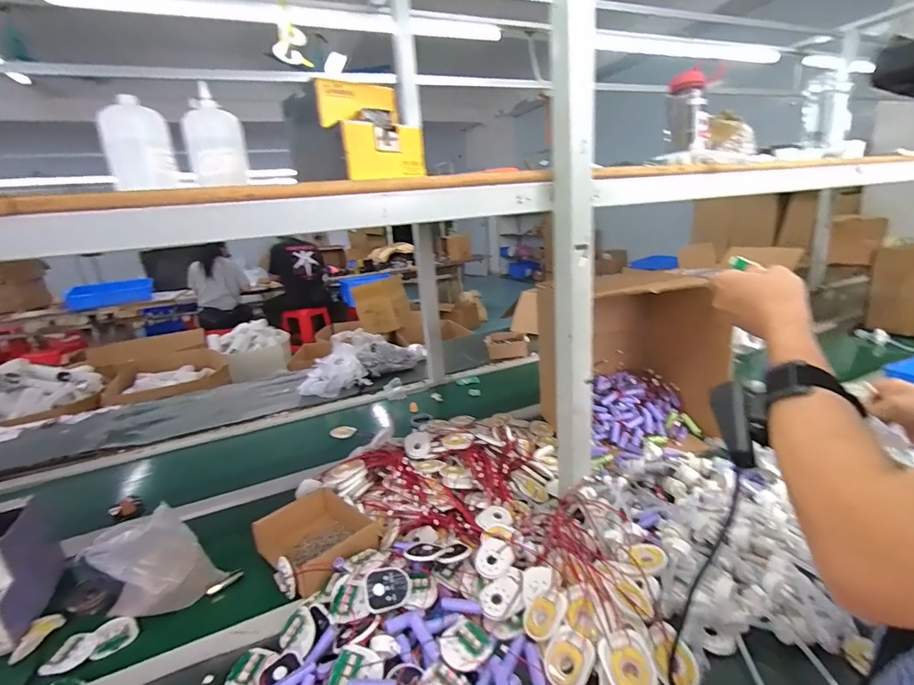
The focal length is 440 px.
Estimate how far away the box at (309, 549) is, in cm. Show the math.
Opposite edges: (272, 567), (354, 507)
True size ≈ 16.3 cm
Size in pixels = √((354 - 272)² + (567 - 507)²) = 102 px
Depth = focal length · true size / size in pixels = 440 · 16.3 / 102 = 70.3 cm
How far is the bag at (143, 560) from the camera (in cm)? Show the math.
Opposite edges: (108, 614), (212, 562)
True size ≈ 16.3 cm
Size in pixels = √((212 - 108)² + (614 - 562)²) = 116 px
Depth = focal length · true size / size in pixels = 440 · 16.3 / 116 = 61.8 cm
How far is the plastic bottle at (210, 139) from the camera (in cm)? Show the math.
Opposite edges: (203, 81), (218, 186)
True size ≈ 19.6 cm
Size in pixels = √((218 - 203)² + (186 - 81)²) = 106 px
Depth = focal length · true size / size in pixels = 440 · 19.6 / 106 = 81.4 cm
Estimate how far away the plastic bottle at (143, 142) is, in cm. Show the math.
Opposite edges: (132, 95), (132, 190)
True size ≈ 16.3 cm
Size in pixels = 190 - 95 = 95 px
Depth = focal length · true size / size in pixels = 440 · 16.3 / 95 = 75.5 cm
